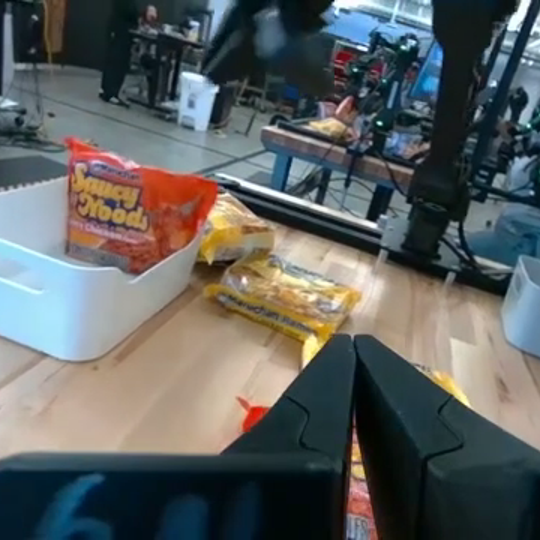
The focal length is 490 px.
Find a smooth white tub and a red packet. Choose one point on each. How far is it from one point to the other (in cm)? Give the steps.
Smooth white tub: at (57, 293), depth: about 32.3 cm
Red packet: at (132, 218), depth: about 45.5 cm
Difference in the image plane: about 6.5 cm
Depth difference = 45.5 - 32.3 = 13.2 cm
Distance = sqrt(difference in the image plane^2 + depth difference^2) = sqrt(6.5^2 + 13.2^2) = 14.7 cm
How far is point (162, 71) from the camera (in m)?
5.685
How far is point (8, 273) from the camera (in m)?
0.363
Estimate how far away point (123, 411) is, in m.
0.320
